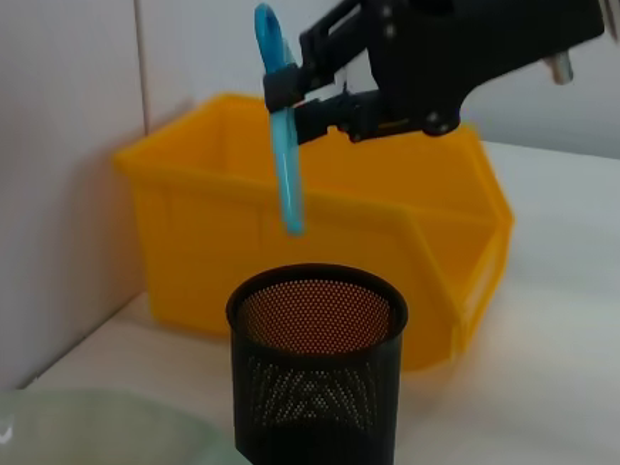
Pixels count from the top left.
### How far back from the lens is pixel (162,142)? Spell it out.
Fifty-five centimetres.

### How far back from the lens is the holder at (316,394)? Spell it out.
Thirty-seven centimetres.

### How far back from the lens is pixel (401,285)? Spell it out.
Forty-seven centimetres.

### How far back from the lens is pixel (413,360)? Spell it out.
Fifty centimetres.

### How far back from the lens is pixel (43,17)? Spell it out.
Forty-seven centimetres.

